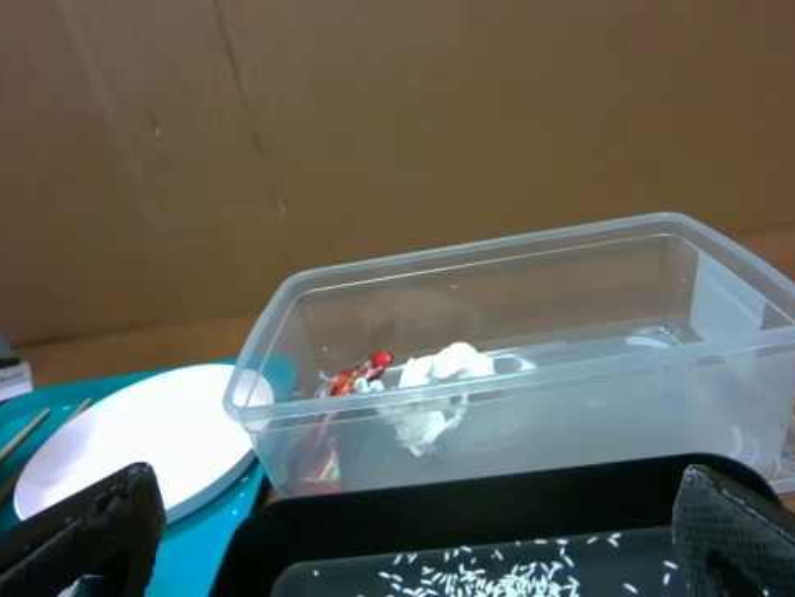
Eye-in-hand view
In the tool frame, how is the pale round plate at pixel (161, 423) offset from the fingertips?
8.5 inches left; 8.4 inches down; 11.5 inches forward

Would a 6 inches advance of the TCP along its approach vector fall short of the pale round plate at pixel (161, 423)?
Yes

